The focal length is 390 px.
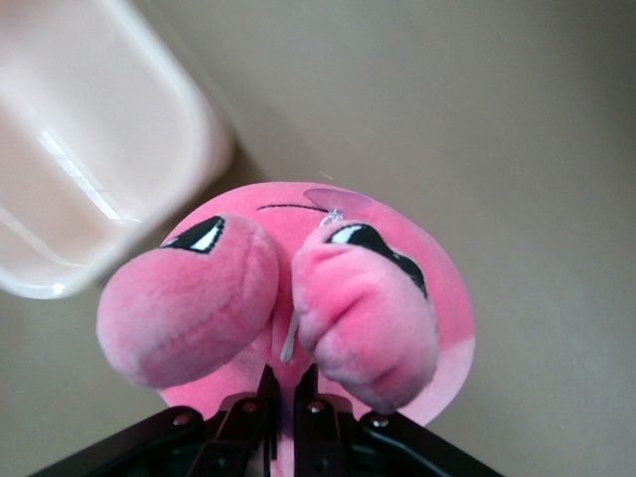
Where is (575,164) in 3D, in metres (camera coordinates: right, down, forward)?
(0.268, -0.079, 0.399)

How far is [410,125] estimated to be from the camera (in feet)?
1.33

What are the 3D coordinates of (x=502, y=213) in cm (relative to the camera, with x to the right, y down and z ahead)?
(19.8, -2.9, 41.6)

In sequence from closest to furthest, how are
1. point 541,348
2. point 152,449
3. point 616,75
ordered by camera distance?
point 152,449
point 616,75
point 541,348

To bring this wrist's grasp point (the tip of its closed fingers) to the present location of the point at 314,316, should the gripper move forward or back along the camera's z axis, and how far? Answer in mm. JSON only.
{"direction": "back", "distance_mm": 52}

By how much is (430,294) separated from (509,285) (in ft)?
1.02

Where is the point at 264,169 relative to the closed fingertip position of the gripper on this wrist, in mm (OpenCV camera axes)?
(-51, -138, 263)

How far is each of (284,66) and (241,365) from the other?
0.35 m

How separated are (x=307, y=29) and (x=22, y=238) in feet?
1.12

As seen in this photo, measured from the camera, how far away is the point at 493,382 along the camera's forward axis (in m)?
0.46

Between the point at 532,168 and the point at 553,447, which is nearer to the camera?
the point at 532,168

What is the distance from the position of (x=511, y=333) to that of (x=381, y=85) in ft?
1.03

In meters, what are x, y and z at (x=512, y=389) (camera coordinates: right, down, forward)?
(0.230, 0.179, 0.457)

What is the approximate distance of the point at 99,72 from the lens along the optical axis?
0.42 meters

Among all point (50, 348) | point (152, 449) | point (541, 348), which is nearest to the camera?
point (152, 449)

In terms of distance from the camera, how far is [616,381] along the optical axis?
1.453 ft

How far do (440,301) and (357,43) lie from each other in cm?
32.0

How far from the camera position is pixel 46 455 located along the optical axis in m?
0.54

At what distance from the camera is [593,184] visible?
40.2 cm

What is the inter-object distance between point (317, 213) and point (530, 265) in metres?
0.36

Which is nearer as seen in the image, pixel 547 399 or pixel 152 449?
pixel 152 449

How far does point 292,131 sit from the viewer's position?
41.7 centimetres

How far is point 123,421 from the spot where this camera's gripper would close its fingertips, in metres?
0.48

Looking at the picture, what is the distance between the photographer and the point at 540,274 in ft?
1.40

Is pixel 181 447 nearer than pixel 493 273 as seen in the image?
Yes

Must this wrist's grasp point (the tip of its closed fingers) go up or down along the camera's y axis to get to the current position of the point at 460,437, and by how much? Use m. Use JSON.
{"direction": "down", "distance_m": 0.187}

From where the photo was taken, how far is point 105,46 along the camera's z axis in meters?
0.41
